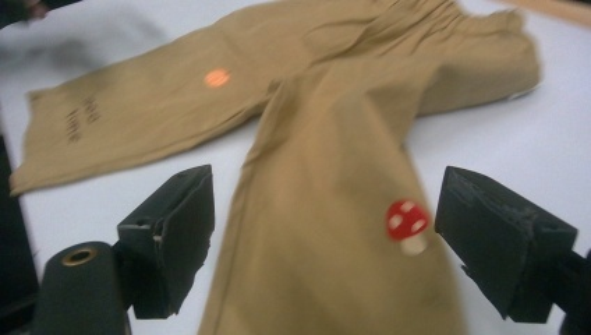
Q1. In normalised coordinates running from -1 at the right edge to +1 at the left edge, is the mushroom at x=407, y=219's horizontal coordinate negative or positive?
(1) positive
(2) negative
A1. 2

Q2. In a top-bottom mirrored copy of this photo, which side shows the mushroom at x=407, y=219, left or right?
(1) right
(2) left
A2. 1

